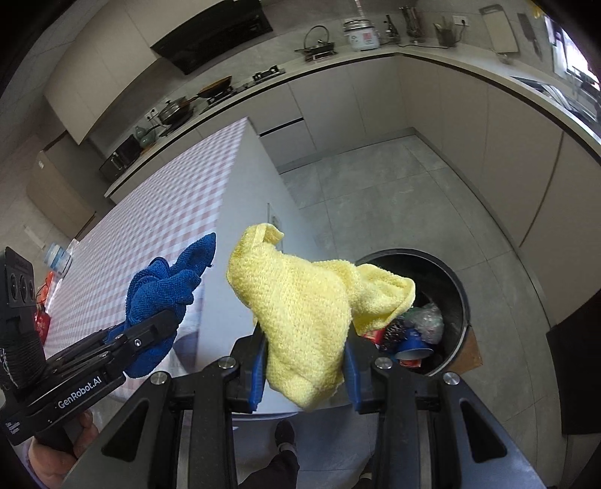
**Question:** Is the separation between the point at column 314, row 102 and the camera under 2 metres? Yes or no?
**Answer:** yes

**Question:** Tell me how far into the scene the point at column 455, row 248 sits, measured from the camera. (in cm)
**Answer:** 101.9 centimetres

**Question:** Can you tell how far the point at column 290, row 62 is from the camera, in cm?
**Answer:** 148.5 centimetres

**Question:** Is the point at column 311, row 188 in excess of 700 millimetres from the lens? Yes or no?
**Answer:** yes

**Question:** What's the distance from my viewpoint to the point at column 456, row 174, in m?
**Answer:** 1.259 metres

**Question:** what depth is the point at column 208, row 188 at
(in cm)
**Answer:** 36.3 centimetres

